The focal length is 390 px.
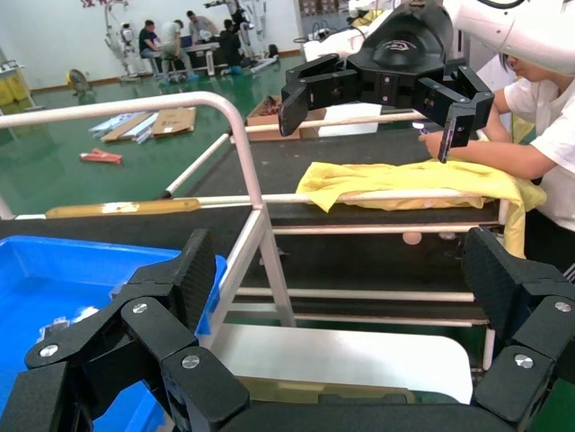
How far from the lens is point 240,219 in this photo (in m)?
0.78

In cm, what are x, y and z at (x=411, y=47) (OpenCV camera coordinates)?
(10.0, -13.7, 31.1)

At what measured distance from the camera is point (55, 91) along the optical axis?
668.4cm

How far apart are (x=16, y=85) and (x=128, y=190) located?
13.543 feet

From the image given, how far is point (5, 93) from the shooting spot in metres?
6.20

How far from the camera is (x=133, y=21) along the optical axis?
20.026ft

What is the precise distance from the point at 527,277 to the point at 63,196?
4216mm

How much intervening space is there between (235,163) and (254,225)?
35.98 inches

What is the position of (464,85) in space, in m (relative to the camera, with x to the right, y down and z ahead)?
(0.133, -0.098, 0.285)

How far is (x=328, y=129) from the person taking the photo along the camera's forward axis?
6.033 feet

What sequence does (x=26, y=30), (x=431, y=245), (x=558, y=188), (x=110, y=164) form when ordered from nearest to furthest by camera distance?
(x=558, y=188), (x=431, y=245), (x=110, y=164), (x=26, y=30)

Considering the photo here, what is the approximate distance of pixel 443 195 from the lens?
1058 mm

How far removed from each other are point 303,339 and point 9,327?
0.48 meters

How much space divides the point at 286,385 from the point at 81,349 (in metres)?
0.64

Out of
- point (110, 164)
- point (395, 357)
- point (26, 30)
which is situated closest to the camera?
point (395, 357)

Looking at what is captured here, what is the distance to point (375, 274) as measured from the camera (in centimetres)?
145.6

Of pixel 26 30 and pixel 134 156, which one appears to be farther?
pixel 26 30

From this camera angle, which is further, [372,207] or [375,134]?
[375,134]

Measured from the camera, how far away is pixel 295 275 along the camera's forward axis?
1.53m

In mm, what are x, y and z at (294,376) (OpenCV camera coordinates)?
(13, 293, 709)

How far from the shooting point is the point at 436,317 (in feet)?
4.25

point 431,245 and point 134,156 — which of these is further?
point 134,156

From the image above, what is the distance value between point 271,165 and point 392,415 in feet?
4.94
